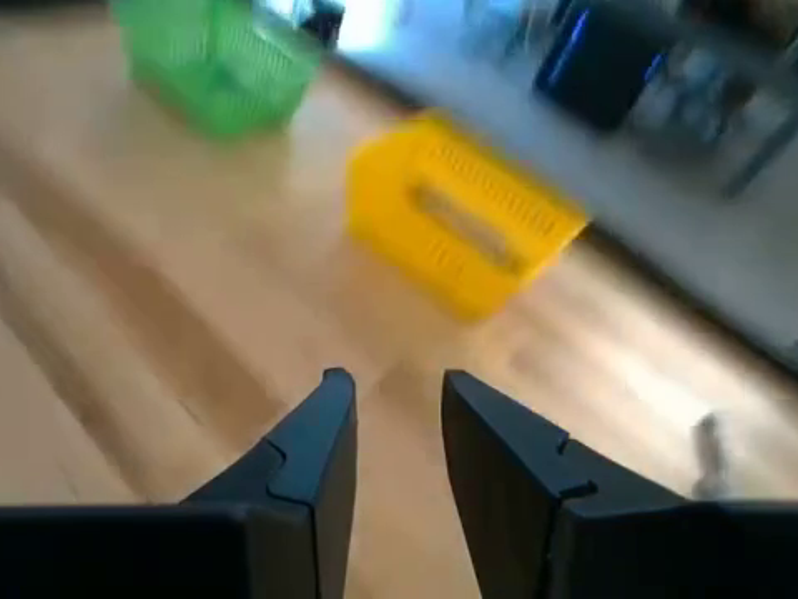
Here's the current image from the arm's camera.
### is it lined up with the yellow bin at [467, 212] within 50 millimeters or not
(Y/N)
N

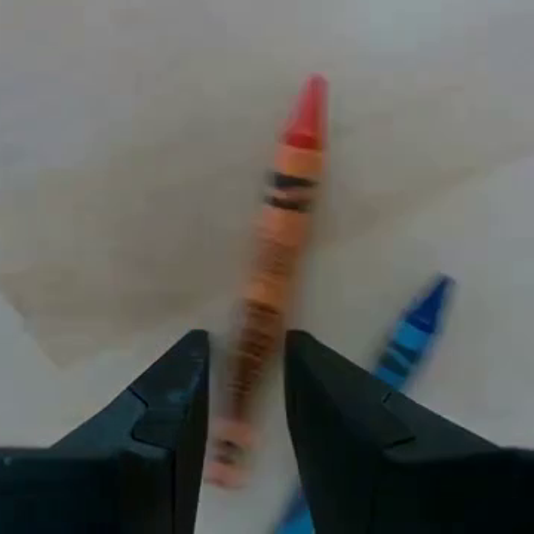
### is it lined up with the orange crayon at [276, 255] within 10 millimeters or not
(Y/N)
N

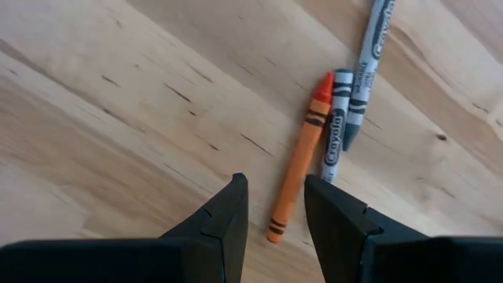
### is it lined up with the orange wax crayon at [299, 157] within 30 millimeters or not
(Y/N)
Y

